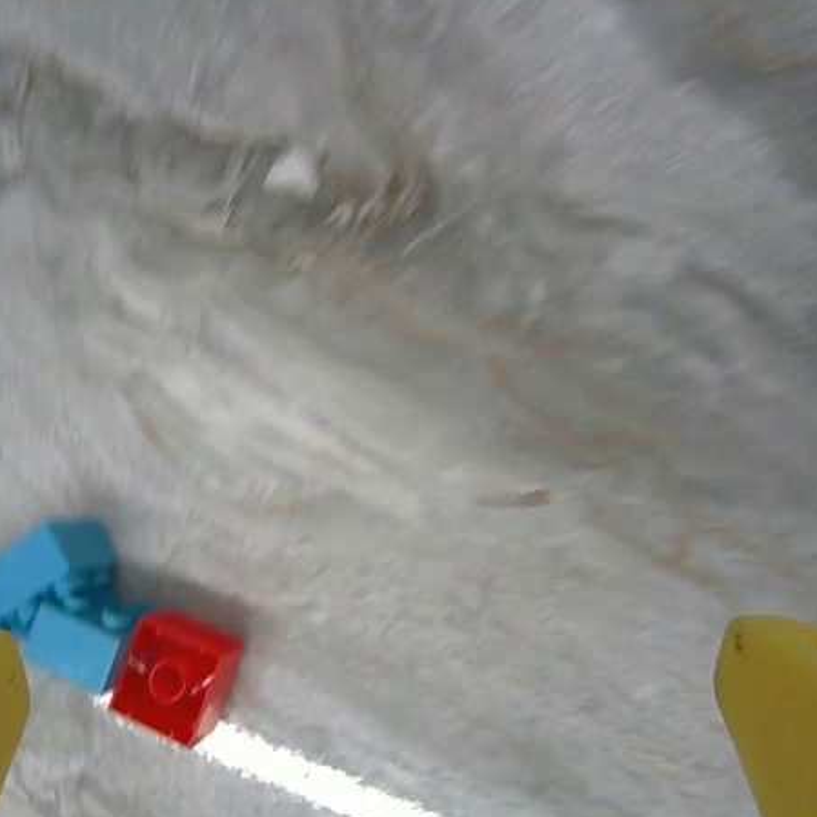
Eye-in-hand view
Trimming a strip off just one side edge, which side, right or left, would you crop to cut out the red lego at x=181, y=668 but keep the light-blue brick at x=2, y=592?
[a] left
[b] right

b

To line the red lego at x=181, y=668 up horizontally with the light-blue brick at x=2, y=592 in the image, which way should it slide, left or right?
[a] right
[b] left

b

